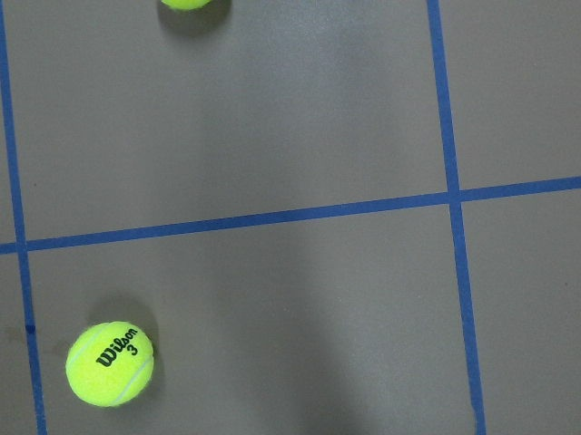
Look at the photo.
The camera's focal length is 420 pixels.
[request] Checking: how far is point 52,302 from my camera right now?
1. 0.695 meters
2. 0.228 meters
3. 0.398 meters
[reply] 3
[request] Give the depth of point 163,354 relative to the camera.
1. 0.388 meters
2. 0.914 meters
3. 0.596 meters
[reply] 1
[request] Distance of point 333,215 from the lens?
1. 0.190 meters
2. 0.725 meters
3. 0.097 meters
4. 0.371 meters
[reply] 4
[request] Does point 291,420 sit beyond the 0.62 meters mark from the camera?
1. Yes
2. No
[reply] 2
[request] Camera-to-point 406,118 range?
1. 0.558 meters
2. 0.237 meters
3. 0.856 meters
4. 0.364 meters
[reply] 4
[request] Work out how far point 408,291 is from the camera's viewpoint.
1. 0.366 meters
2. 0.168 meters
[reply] 1
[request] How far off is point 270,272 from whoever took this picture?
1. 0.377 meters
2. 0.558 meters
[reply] 1
